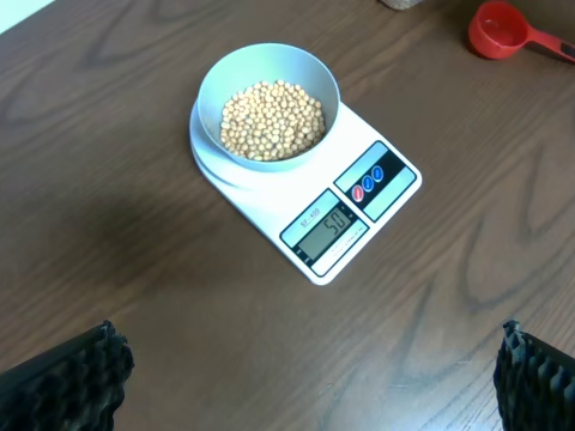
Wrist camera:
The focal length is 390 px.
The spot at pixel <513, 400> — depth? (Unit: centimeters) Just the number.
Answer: 8.6
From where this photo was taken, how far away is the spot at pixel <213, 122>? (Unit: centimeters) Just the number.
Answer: 35.7
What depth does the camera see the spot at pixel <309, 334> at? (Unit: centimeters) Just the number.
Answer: 34.6
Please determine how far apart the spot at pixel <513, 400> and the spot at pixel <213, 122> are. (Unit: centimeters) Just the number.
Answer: 32.2
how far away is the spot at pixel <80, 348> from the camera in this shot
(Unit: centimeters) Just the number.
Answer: 8.4
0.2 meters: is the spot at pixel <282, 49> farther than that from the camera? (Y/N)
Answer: Y
